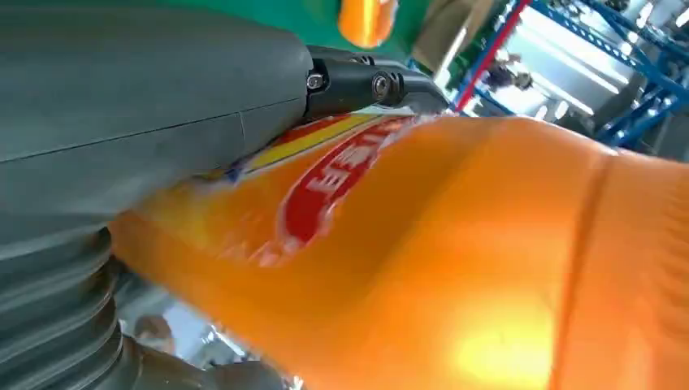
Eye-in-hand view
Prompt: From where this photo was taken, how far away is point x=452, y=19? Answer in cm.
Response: 93.1 cm.

